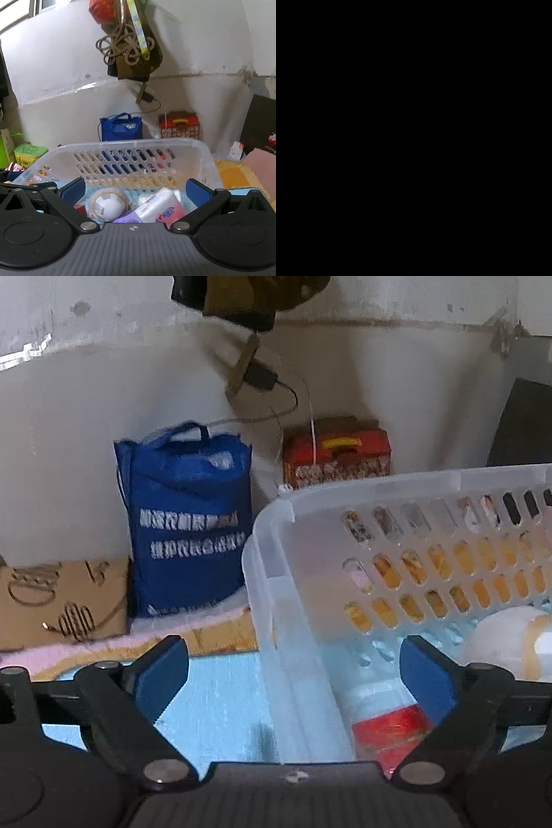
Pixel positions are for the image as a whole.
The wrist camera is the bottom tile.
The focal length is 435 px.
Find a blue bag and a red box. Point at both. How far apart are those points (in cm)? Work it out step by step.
Blue bag: pixel (189, 522), depth ≈ 79.0 cm
Red box: pixel (337, 458), depth ≈ 98.7 cm
Gap across the image ≈ 33.6 cm
Depth gap = 98.7 − 79.0 = 19.7 cm
Total distance = √(gap across the image² + depth gap²) = √(33.6² + 19.7²) = 38.9 cm
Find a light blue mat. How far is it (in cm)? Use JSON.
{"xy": [224, 714], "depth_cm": 24.9}
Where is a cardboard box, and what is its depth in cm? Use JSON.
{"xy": [61, 603], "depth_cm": 80.0}
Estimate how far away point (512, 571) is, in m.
0.248
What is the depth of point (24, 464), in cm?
75.0
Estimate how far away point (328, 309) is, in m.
0.871
